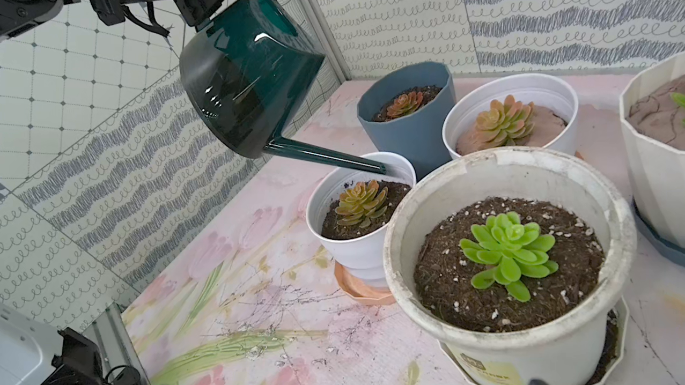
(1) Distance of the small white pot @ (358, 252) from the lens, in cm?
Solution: About 37.0 cm.
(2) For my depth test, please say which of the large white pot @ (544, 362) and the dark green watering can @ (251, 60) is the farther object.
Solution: The dark green watering can.
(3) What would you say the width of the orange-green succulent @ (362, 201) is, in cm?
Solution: About 5.5 cm.
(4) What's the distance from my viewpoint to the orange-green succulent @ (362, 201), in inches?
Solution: About 16.0 in.
